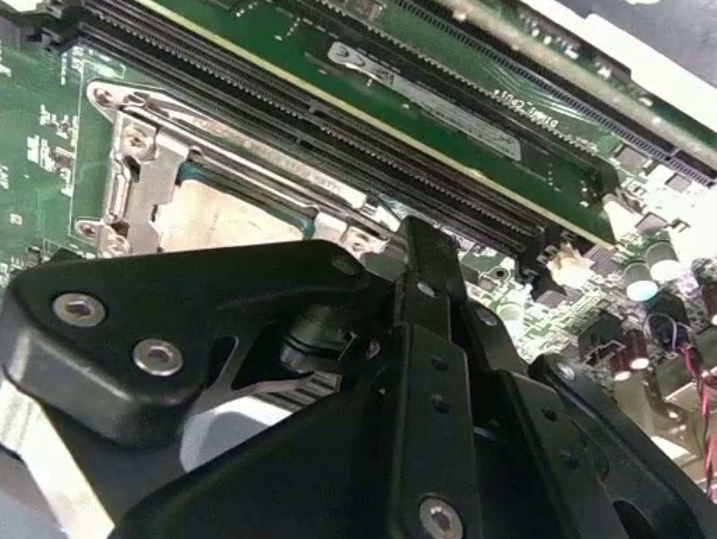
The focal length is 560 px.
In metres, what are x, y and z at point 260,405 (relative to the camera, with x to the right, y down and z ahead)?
(-0.045, 0.062, 0.253)

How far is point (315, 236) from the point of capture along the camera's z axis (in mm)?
169

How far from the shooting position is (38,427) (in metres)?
0.072

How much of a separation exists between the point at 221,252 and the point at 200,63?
0.217 feet

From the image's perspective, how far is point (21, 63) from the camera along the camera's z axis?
0.156 meters

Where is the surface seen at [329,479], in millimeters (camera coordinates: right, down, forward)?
(-4, 28, 72)

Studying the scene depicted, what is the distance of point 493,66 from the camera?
0.429 feet

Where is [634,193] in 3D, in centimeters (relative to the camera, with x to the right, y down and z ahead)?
(7.4, -2.1, 14.5)

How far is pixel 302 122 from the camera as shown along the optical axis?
150mm

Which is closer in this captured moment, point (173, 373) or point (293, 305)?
point (173, 373)

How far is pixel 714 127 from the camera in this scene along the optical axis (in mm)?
60

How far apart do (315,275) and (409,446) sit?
4.6 centimetres

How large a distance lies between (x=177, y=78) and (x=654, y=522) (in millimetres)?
146

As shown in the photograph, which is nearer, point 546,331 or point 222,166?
point 222,166

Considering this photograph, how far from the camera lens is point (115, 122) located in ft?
0.522

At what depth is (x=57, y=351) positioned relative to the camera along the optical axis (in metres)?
0.069

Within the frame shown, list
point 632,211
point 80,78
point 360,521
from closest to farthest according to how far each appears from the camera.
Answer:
point 360,521
point 632,211
point 80,78

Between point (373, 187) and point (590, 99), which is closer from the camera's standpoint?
point (590, 99)

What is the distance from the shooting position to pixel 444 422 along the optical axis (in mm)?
80

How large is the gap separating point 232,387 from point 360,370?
25 mm

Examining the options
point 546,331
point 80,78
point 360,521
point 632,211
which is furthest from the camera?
point 546,331
